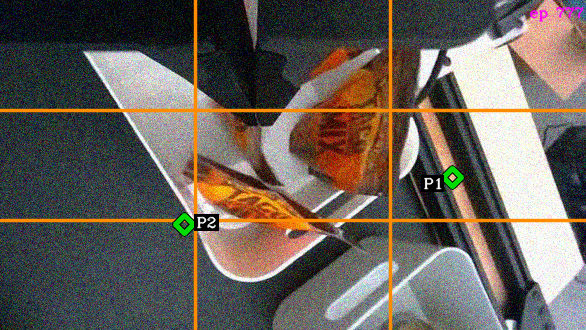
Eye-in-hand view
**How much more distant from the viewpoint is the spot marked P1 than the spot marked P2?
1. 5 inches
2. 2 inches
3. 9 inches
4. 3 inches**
4

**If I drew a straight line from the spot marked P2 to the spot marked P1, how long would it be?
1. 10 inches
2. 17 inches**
1

